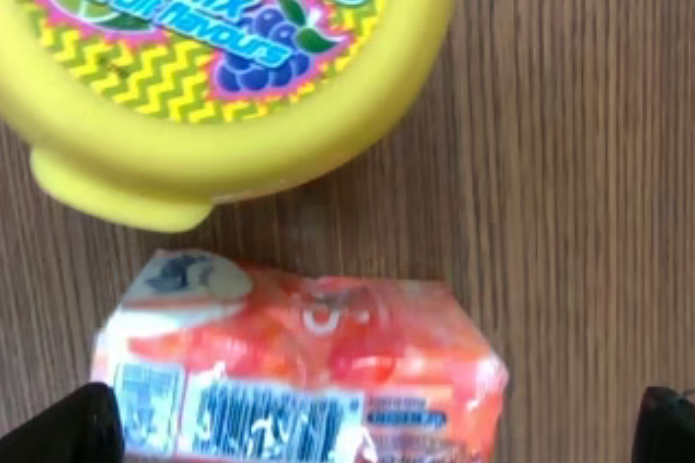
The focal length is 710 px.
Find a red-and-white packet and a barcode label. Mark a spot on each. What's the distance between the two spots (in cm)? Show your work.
Red-and-white packet: pixel (328, 378), depth: about 12.4 cm
Barcode label: pixel (261, 424), depth: about 12.0 cm
Difference in the image plane: about 1.3 cm
Depth difference = 12.4 - 12.0 = 0.4 cm
Total distance = sqrt(difference in the image plane^2 + depth difference^2) = sqrt(1.3^2 + 0.4^2) = 1.4 cm
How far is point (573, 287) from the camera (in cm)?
18.7
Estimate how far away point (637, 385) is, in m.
0.19
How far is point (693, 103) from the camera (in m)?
0.18
